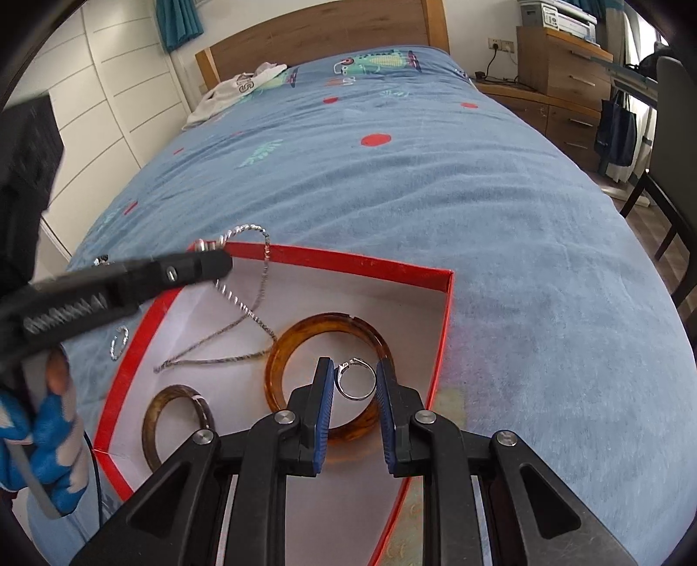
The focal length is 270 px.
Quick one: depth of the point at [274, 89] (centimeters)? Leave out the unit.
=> 92.1
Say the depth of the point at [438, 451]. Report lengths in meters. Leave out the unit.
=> 0.061
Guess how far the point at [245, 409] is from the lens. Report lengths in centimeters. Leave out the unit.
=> 14.7
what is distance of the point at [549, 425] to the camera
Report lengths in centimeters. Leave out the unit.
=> 9.9
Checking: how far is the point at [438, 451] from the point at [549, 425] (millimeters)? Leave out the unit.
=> 91
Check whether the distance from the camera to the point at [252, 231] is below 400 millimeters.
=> Yes.
